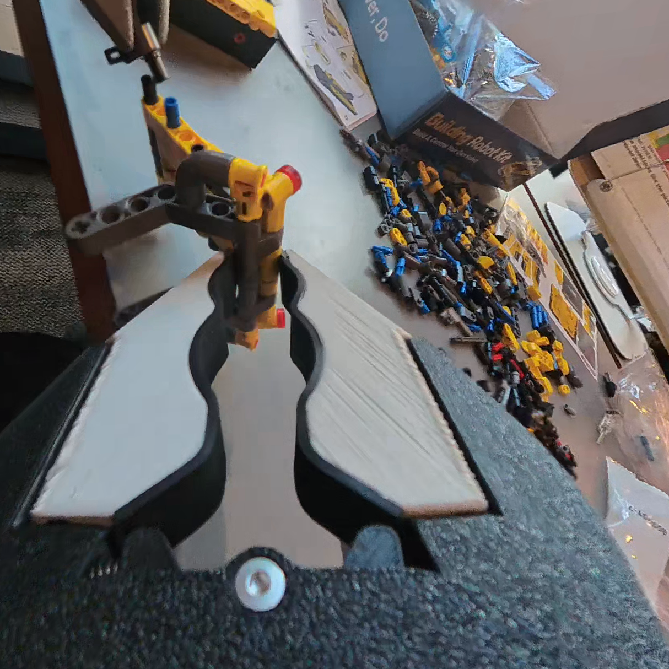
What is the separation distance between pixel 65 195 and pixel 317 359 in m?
0.15

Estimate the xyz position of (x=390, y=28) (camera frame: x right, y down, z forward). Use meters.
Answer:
(0.043, -0.257, 0.360)

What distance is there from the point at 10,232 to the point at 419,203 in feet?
2.54

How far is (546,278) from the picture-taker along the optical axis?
527mm

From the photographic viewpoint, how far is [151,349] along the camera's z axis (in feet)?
0.29

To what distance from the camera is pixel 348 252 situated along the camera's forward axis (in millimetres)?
273

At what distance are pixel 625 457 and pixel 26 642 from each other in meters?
0.52

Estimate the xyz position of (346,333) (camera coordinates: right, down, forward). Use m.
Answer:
(0.001, -0.001, 0.101)

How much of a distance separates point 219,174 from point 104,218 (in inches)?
1.67

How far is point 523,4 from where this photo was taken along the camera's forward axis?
0.35 metres

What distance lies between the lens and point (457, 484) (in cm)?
7.4

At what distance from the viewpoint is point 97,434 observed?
0.07m

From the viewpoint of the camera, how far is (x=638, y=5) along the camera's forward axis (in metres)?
0.53

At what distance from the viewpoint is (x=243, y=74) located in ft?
0.84

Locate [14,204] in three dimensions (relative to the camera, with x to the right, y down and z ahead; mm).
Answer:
(-626, -258, 753)

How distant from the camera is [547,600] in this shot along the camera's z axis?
0.204 ft
